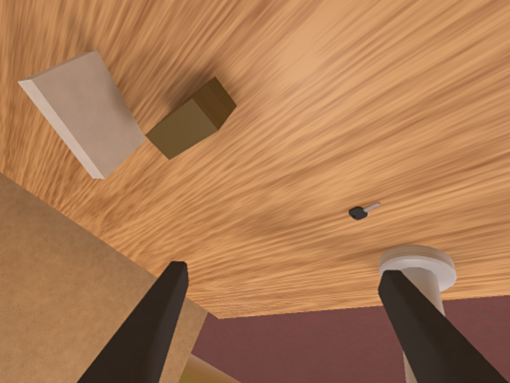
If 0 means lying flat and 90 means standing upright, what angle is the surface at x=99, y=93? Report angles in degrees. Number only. 90
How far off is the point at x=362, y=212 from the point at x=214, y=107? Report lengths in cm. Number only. 21.7
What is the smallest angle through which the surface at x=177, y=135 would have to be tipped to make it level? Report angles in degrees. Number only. 0
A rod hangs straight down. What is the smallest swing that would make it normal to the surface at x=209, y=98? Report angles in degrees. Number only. 90
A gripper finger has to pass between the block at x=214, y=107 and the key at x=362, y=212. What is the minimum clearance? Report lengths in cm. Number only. 18.8
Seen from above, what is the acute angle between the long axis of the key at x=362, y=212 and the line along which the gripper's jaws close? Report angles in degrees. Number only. 53
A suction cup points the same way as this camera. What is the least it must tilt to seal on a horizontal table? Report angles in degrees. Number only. 47
